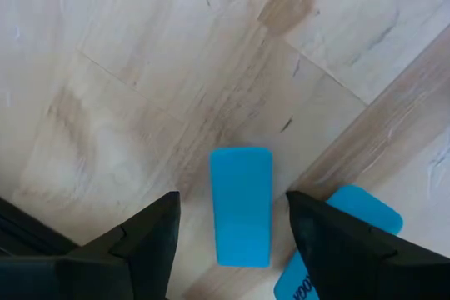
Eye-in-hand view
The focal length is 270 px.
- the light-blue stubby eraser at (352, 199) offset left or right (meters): right 0.037
